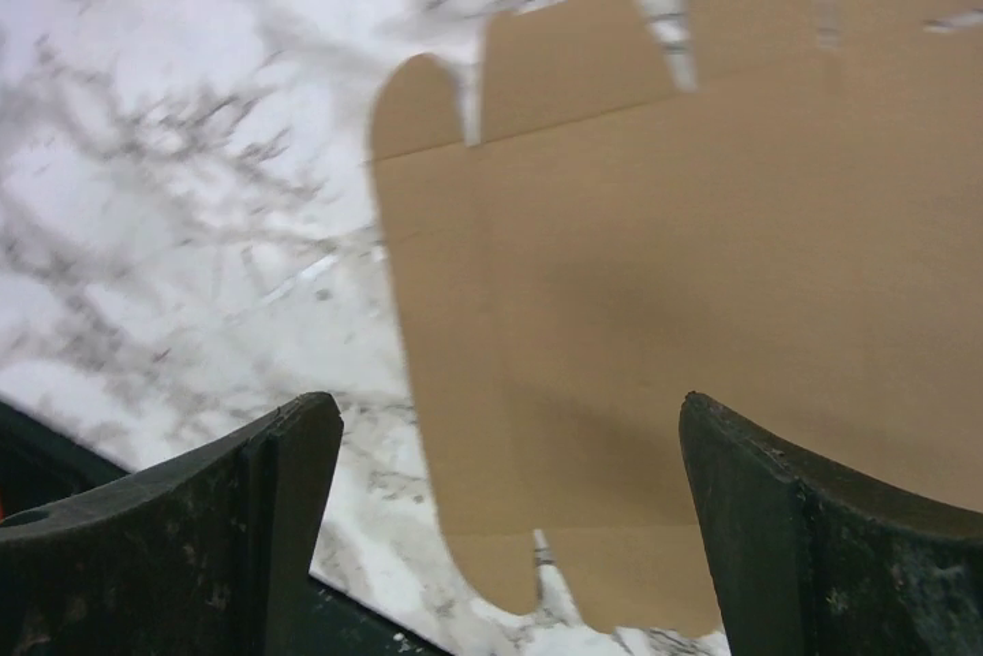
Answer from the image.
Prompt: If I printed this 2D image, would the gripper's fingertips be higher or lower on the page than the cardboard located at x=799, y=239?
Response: lower

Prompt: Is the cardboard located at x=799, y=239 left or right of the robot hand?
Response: right

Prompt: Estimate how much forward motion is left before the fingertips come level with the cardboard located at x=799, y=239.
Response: about 8.5 cm

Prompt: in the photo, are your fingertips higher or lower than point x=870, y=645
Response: higher

